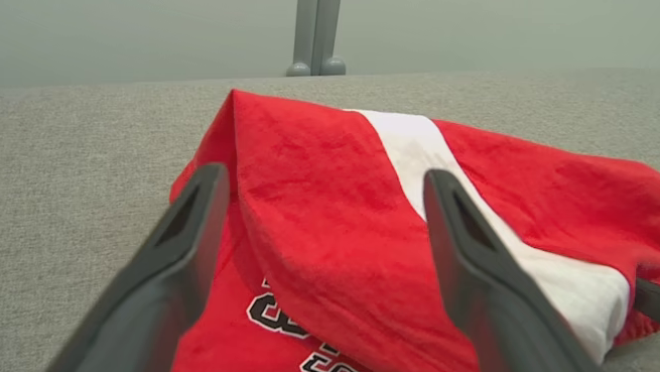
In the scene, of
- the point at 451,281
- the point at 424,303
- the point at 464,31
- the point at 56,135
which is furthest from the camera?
the point at 464,31

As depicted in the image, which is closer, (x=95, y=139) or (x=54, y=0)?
(x=95, y=139)

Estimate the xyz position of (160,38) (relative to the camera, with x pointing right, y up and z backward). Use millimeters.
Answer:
(-222, 193, -623)

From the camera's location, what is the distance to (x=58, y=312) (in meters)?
0.204

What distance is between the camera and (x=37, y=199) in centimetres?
25.2

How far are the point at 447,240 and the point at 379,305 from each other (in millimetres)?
95

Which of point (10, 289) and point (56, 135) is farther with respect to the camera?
point (56, 135)

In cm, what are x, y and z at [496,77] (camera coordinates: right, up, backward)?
(15.6, 10.3, -46.4)

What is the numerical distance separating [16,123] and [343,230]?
242 mm

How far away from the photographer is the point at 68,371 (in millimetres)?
63

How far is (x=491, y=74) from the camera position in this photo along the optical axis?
1.532 ft

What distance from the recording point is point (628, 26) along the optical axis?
2.837 feet

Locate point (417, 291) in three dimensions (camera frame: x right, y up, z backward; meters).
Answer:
(0.032, -0.039, -0.183)

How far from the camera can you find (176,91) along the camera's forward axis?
1.196 feet

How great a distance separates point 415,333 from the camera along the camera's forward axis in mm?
181

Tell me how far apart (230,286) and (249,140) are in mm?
64

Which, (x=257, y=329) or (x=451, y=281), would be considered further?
(x=257, y=329)

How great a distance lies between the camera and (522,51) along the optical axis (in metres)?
0.829

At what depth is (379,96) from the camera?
1.298 ft

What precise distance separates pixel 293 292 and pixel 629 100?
16.29 inches

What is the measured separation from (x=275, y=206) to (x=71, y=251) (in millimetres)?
108

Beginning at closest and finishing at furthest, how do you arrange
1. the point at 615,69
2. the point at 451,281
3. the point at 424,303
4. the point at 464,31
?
the point at 451,281, the point at 424,303, the point at 615,69, the point at 464,31

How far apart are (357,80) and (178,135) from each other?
173 mm
